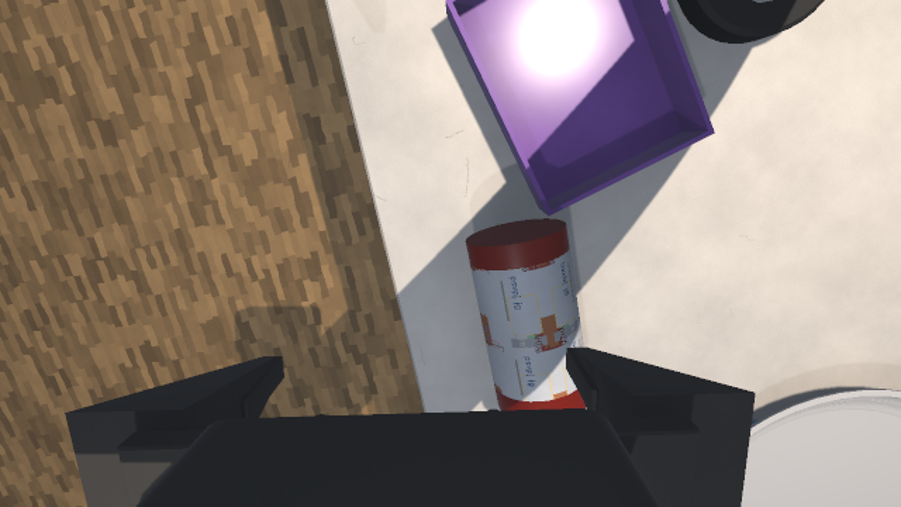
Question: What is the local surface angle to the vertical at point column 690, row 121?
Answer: 0°

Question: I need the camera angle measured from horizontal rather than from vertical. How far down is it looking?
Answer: 76°

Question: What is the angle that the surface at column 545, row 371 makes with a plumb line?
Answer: 88°

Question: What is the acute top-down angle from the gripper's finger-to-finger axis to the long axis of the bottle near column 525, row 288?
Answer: 80°

